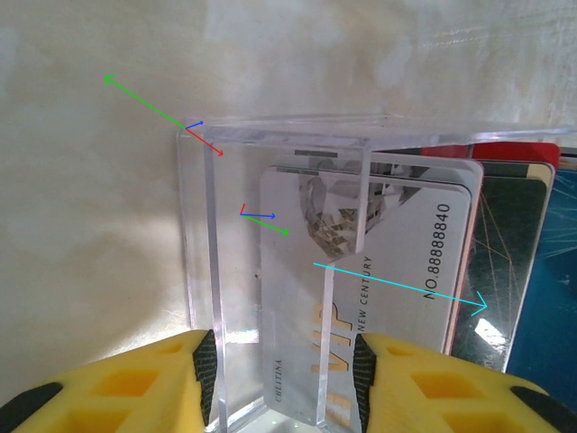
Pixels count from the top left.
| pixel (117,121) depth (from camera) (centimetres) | 8.1 |
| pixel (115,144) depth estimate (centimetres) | 8.2 |
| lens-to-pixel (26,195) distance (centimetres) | 7.3 |
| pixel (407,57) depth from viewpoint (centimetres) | 14.6 |
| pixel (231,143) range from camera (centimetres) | 9.9 |
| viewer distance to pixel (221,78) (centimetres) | 9.5 |
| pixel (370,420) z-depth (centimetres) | 7.9 |
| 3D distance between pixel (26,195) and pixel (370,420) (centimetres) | 8.9 |
